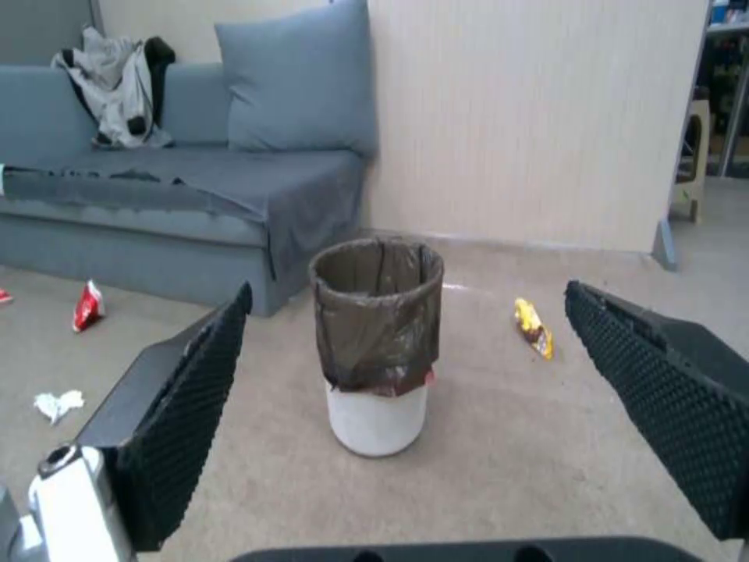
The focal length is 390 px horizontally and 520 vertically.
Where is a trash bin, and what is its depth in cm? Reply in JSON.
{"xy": [375, 286], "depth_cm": 83.0}
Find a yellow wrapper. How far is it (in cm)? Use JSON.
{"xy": [534, 330], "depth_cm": 103.6}
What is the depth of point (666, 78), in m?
1.338
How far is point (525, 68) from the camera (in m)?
1.466
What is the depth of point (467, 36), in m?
1.490
